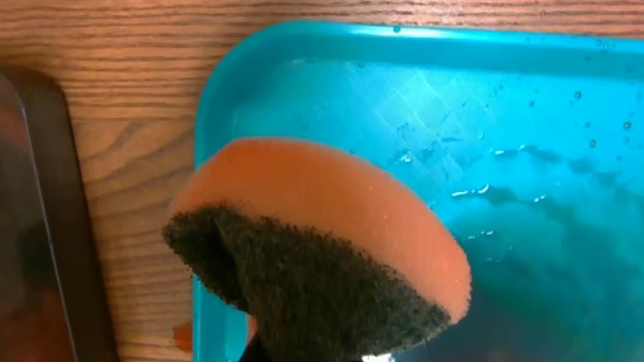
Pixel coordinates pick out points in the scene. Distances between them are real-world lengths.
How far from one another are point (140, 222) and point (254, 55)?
0.104 metres

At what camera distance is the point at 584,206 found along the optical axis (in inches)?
8.56

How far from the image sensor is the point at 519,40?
19.0 centimetres

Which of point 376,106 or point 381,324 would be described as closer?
point 381,324

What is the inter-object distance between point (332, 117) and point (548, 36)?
97mm

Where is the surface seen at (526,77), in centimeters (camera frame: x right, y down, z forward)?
(9.1, -4.6, 20.3)

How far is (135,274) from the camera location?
9.16 inches

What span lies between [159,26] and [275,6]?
2.14 inches

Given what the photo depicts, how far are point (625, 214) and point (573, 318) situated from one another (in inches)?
2.30

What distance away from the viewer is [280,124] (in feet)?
0.685

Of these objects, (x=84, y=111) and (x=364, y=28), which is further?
(x=84, y=111)

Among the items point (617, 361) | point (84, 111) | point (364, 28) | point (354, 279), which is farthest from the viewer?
point (617, 361)

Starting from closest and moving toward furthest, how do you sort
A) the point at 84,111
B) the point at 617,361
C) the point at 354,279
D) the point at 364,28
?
1. the point at 354,279
2. the point at 364,28
3. the point at 84,111
4. the point at 617,361

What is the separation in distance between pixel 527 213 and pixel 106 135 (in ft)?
0.685

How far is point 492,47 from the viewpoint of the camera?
0.631 ft

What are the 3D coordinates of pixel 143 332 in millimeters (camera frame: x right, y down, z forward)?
(-99, 84, 241)

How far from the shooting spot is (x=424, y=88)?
20.5 centimetres

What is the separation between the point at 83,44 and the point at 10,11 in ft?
0.121

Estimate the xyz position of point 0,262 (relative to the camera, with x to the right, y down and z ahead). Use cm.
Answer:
(-17.1, 4.4, 22.7)

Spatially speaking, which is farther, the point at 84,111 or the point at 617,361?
the point at 617,361

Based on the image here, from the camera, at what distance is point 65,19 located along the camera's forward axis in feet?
0.659

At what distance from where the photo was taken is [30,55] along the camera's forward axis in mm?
205

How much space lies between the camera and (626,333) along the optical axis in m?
0.234
